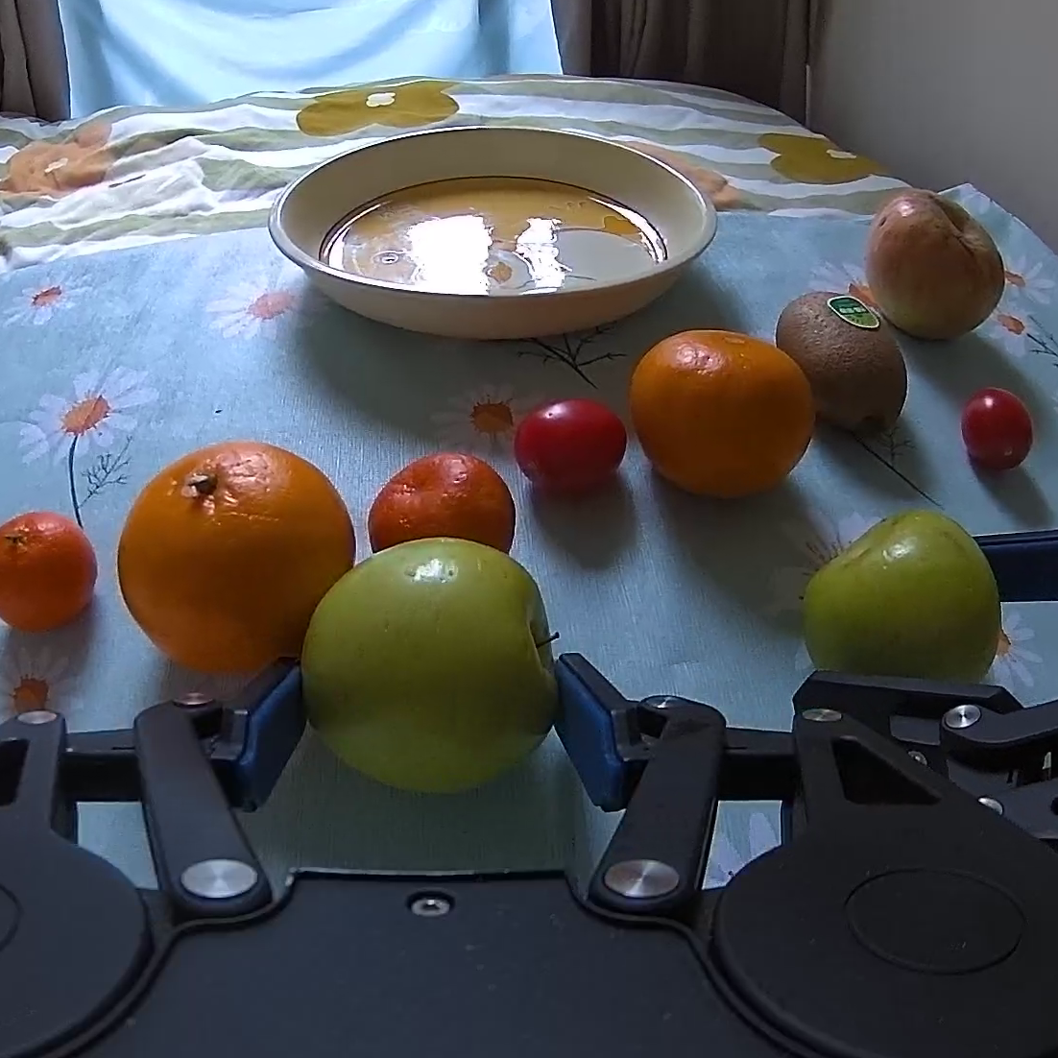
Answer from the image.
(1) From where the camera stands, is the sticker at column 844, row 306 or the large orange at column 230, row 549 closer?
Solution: the large orange
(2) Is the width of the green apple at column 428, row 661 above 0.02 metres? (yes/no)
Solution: yes
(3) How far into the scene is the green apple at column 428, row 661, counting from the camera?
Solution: around 0.122 metres
